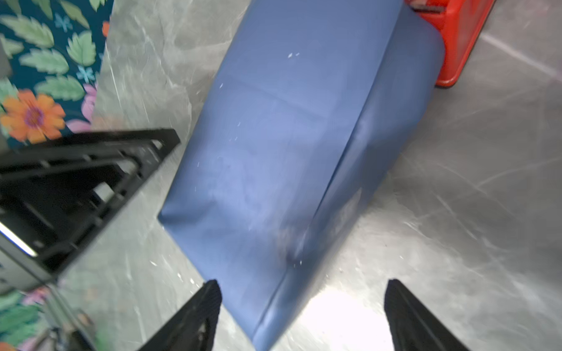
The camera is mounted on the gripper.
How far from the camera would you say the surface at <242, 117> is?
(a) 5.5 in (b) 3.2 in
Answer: a
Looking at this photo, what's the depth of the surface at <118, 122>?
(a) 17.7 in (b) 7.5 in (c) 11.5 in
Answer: a
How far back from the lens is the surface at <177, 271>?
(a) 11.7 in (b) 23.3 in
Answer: a
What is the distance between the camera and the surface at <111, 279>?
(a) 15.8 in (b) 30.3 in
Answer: a
